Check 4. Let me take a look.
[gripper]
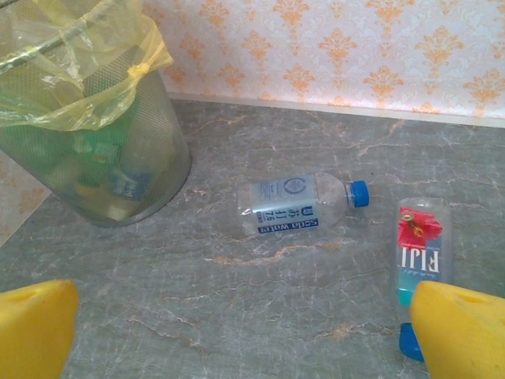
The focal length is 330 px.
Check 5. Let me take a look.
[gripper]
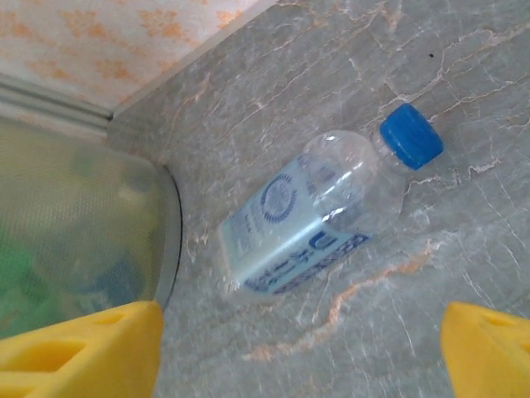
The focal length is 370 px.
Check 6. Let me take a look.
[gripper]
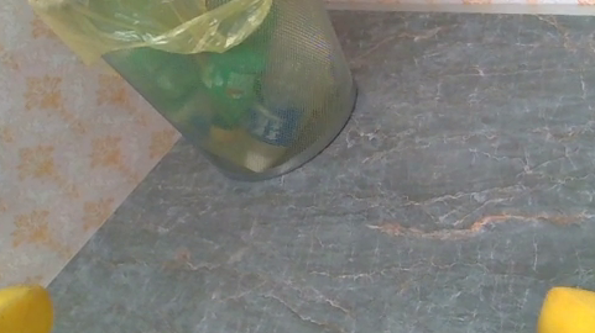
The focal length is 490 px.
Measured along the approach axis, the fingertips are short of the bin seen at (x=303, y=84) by 409 mm.
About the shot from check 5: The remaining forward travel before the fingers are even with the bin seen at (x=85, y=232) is 192 mm.
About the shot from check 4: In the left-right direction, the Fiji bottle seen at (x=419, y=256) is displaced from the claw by 170 mm right.
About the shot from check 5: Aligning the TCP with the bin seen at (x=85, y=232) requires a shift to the left.
